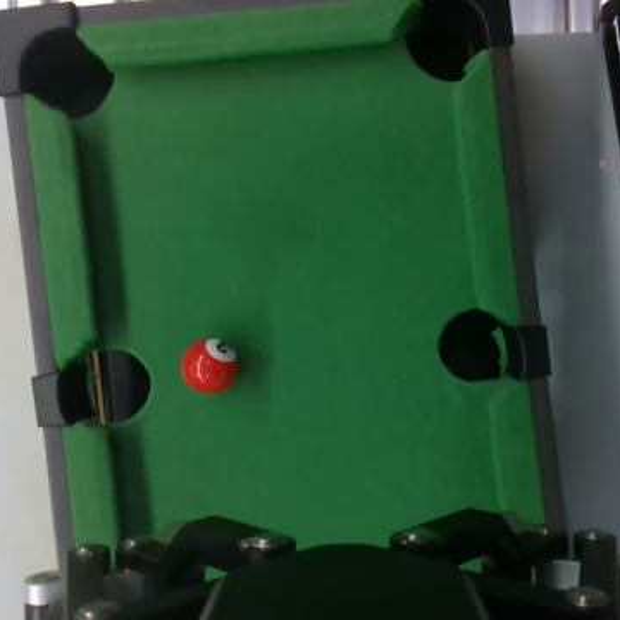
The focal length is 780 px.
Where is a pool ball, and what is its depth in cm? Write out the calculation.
Location: (210, 369)
Endpoints: (183, 366), (236, 366)
Apparent span = 236 - 183 = 53 px
Actual span ~ 2.4 cm
Distance = focal length * actual span / apparent span = 780 * 2.4 / 53 = 35.3 cm
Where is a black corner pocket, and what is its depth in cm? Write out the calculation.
Location: (66, 76)
Endpoints: (38, 97), (90, 52)
Apparent span = sqrt((90 - 38)**2 + (97 - 52)**2) = 69 px
Actual span ~ 3.2 cm
Distance = focal length * actual span / apparent span = 780 * 3.2 / 69 = 36.2 cm
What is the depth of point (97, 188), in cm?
36.5
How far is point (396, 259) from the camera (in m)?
0.368
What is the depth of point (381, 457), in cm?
36.9
